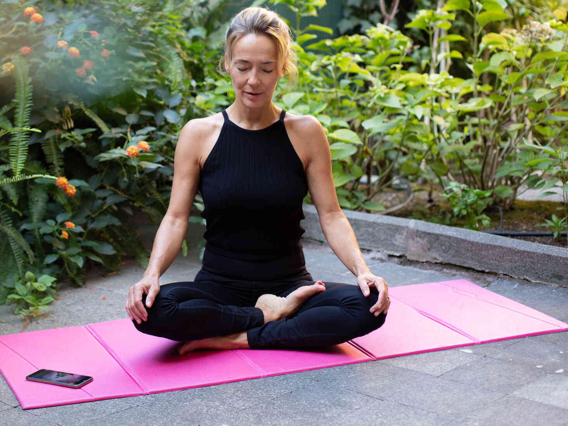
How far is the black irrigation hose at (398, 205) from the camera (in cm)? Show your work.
Edges: (405, 180), (383, 214)
Actual size across the view ≈ 25.2 cm
Size in the image = sqrt((405 - 383)^2 + (214 - 180)^2) = 40 px
Focal length ≈ 640 px
Distance from the camera = focal length * actual size / size in the image = 640 * 25.2 / 40 = 403.2 cm
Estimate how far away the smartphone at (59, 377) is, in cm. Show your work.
Edges: (30, 374), (87, 383)
Actual size across the view ≈ 17.6 cm
Size in the image = sqrt((87 - 30)^2 + (383 - 374)^2) = 58 px
Distance from the camera = focal length * actual size / size in the image = 640 * 17.6 / 58 = 194.2 cm
